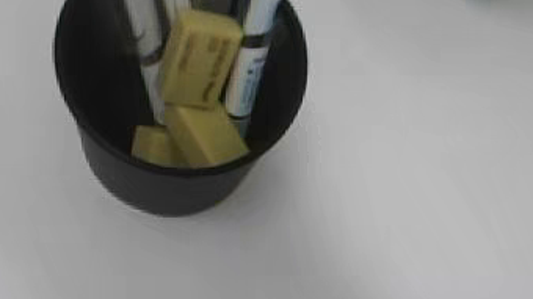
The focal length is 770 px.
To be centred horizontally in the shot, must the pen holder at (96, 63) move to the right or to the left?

Right

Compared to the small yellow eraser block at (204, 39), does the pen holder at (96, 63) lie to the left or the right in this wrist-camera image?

Left

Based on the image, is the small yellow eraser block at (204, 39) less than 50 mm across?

Yes

